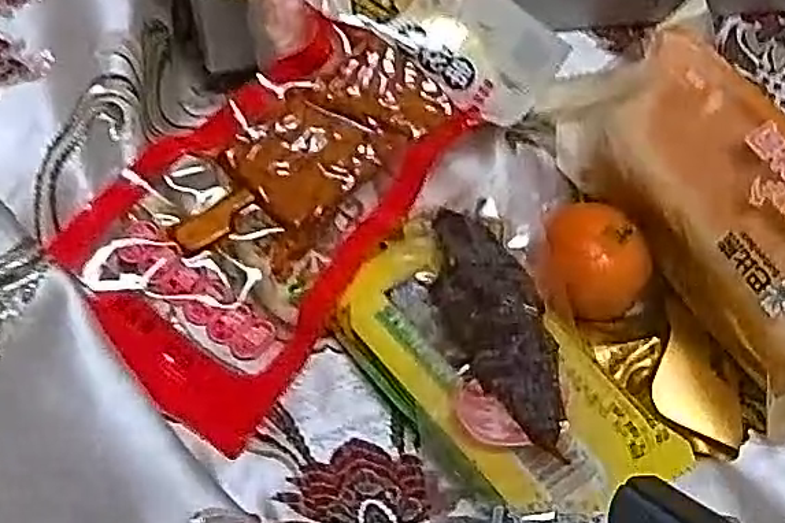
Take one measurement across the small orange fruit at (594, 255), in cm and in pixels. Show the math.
Real size ≈ 3.6 cm
Endpoints: (563, 207), (630, 309)
Apparent size = √((630 − 563)² + (309 − 207)²) = 122 px
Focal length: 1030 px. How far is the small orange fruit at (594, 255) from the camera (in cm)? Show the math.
Depth = focal length × real size / apparent size = 1030 × 3.6 / 122 = 30.4 cm
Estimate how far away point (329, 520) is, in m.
0.248
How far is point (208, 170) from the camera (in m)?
0.301
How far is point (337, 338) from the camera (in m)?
0.289
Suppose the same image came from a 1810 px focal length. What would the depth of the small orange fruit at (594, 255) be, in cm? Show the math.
Depth = focal length × real size / apparent size = 1810 × 3.6 / 122 = 53.4 cm
